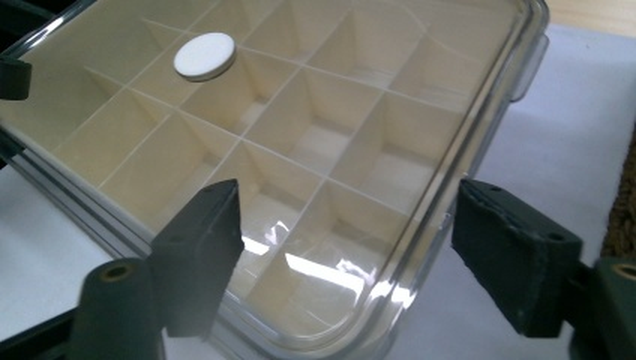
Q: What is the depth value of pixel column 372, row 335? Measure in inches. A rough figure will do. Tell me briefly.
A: Somewhere near 4 inches.
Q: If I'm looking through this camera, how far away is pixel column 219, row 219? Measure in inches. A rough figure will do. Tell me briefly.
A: I'd say 3 inches.
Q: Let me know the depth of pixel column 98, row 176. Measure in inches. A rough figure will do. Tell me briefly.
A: It's 9 inches away.
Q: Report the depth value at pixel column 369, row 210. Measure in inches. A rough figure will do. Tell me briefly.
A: Estimated at 6 inches.
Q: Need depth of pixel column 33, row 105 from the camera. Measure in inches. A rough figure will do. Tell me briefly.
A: 9 inches, roughly.
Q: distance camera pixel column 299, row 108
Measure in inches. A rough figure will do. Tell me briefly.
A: Maybe 9 inches.
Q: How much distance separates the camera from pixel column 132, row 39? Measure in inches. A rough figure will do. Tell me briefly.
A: Roughly 11 inches from the viewpoint.
